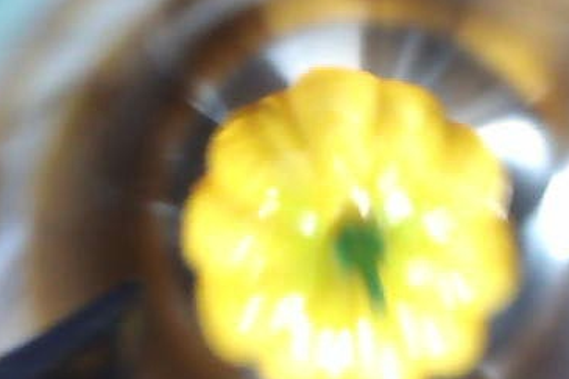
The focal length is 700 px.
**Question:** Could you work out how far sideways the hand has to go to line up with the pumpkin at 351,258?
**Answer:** Left 0.5 cm.

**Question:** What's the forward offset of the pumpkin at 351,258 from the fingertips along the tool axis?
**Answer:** 3.0 cm.

